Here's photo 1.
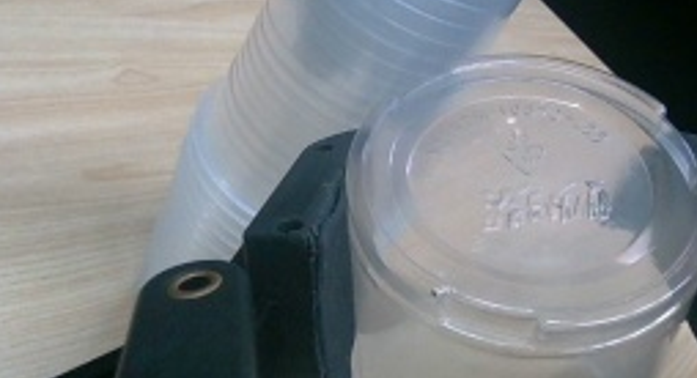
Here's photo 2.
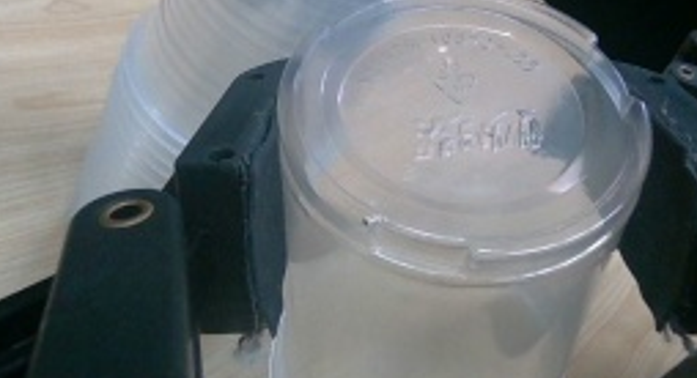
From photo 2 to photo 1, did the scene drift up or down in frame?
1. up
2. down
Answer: 2
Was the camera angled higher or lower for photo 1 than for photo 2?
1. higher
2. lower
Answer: 1
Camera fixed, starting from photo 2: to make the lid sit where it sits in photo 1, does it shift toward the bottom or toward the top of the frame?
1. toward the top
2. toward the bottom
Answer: 2
